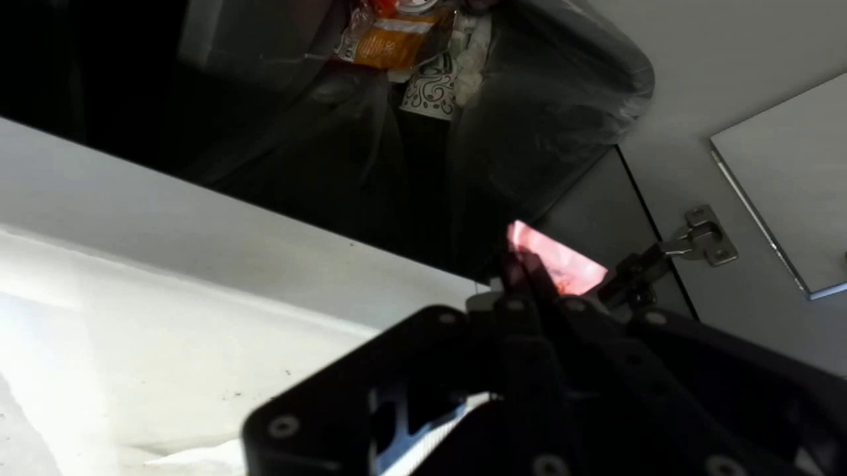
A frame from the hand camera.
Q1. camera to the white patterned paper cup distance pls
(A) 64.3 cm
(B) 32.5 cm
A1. A

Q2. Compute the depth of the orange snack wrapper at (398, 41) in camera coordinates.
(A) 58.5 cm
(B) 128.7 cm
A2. A

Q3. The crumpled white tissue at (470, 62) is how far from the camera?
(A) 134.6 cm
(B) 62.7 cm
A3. B

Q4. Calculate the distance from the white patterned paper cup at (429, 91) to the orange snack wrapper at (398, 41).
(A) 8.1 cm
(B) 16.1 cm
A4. A

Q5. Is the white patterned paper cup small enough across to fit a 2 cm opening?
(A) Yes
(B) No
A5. B

